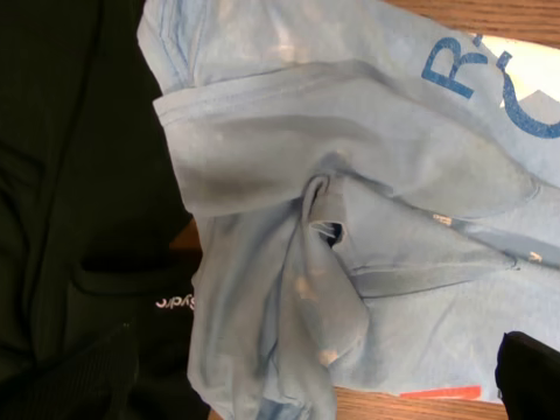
### What's the forward offset of the black garment at (65, 214) from the fingertips along the tool axis?
6.0 inches in the pointing direction.

### Must the end effector translate rightward to align with the black garment at (65, 214)? Answer yes or no.
no

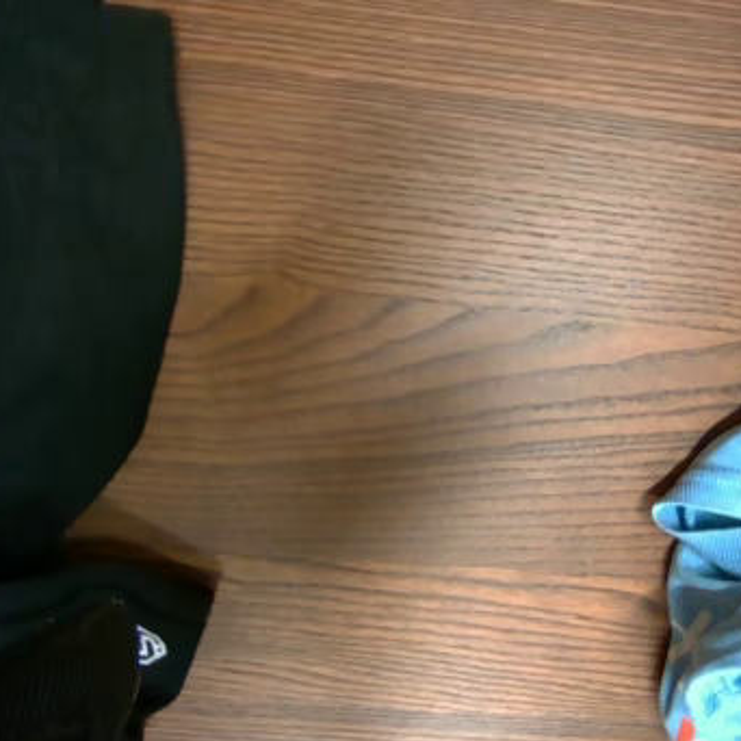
### What's the forward offset of the small white logo at (159, 646) from the fingertips along the tool axis?
6.1 inches in the pointing direction.

### Must the end effector translate rightward to align with the small white logo at (159, 646)? Answer yes or no.
no

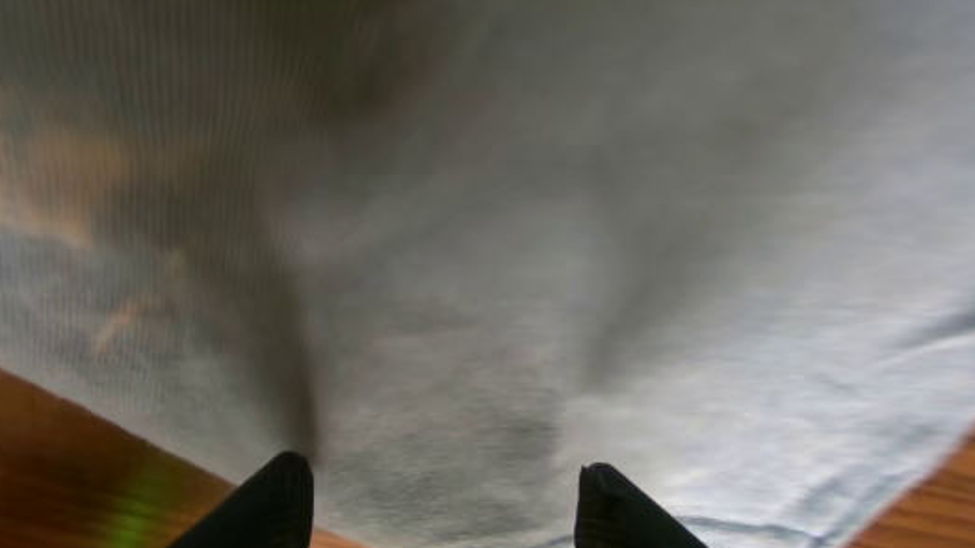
### What's the forward offset of the garment at (467, 214) from the fingertips along the tool axis?
0.4 inches in the pointing direction.

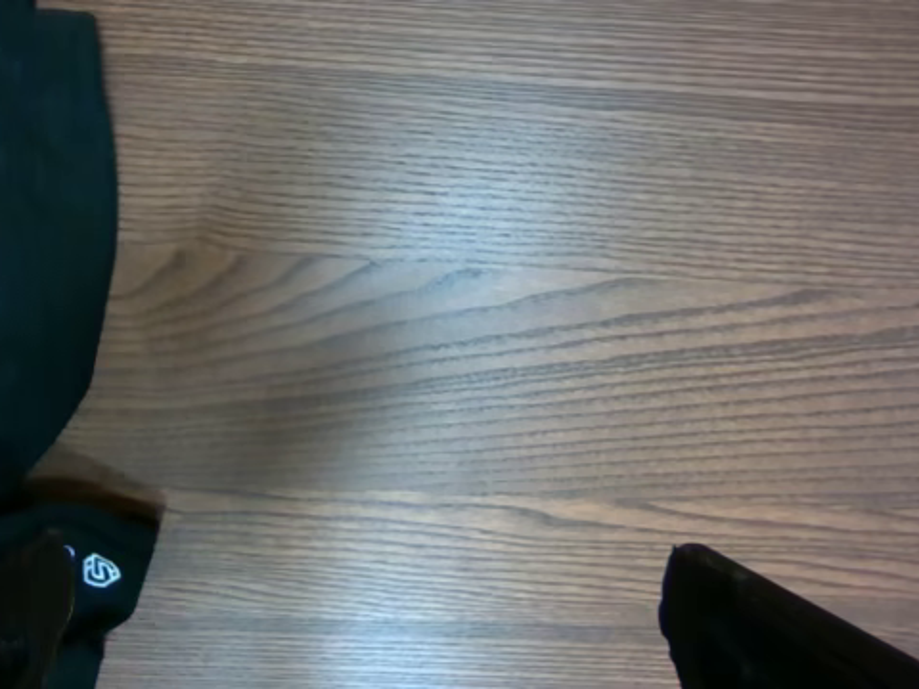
### What's the forward offset of the small white logo at (104, 573) from the fingertips along the tool axis?
6.2 inches in the pointing direction.

